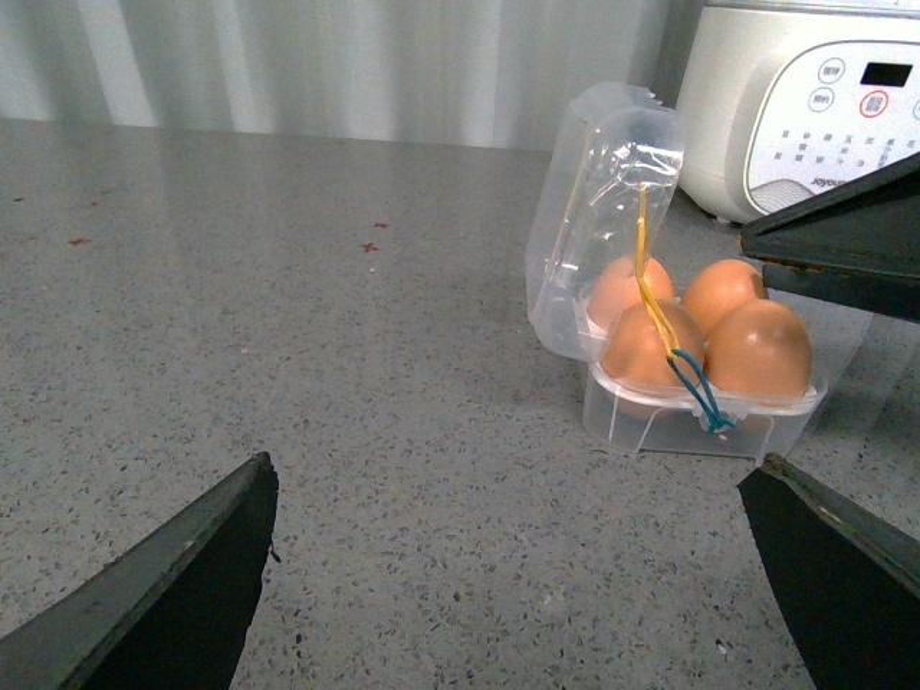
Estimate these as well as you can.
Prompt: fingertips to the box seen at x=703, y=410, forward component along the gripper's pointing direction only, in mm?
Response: 106 millimeters

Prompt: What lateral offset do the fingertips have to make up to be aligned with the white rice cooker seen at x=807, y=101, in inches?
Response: Right: 9.7 inches

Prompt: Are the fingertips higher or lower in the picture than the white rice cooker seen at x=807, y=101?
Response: Lower

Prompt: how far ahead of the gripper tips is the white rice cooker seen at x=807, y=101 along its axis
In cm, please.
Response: 37.4 centimeters

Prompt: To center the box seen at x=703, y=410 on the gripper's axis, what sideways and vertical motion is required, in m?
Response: Right: 0.087 meters, down: 0.062 meters

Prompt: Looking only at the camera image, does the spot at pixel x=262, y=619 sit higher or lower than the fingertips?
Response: Lower

